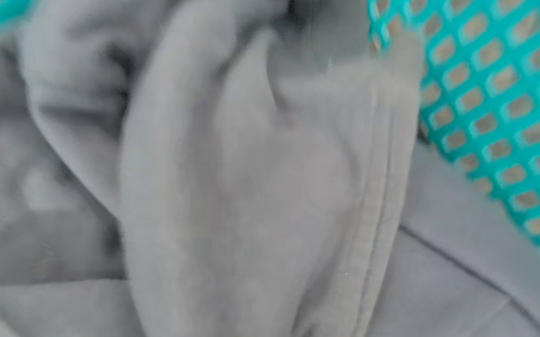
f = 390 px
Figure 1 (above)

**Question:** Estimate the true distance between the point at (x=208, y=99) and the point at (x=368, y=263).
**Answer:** approx 6.3 cm

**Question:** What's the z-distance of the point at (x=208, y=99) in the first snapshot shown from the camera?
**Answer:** Looks like 11.7 cm.

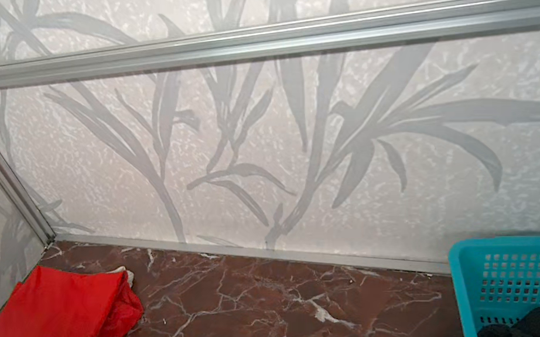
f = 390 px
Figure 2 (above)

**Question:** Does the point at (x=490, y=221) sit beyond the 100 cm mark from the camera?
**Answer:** No.

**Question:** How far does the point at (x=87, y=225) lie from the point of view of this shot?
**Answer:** I'd say 92.1 cm.

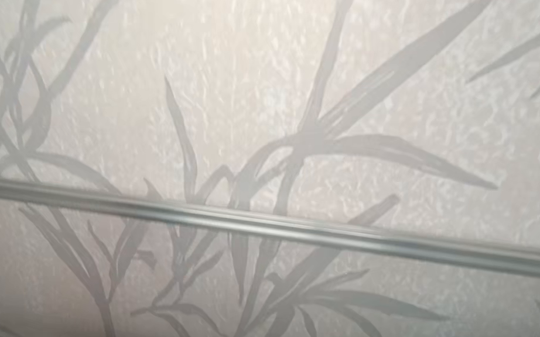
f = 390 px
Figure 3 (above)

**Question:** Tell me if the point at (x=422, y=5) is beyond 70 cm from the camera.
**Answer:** No.

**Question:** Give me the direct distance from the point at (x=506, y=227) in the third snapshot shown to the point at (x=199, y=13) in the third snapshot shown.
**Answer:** About 54.5 cm.

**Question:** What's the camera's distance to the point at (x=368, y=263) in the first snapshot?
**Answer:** Estimated at 11.1 cm.

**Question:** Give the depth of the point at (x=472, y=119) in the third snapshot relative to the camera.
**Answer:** About 58.6 cm from the camera.

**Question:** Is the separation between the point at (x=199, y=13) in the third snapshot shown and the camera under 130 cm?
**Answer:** Yes.

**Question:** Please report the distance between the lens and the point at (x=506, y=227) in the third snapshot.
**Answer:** Maybe 61.9 cm.

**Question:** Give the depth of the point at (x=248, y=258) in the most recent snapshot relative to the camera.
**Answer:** It's 71.5 cm away.

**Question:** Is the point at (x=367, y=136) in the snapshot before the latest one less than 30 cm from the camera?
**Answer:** No.

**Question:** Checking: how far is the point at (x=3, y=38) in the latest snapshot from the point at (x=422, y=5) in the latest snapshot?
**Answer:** I'd say 65.3 cm.

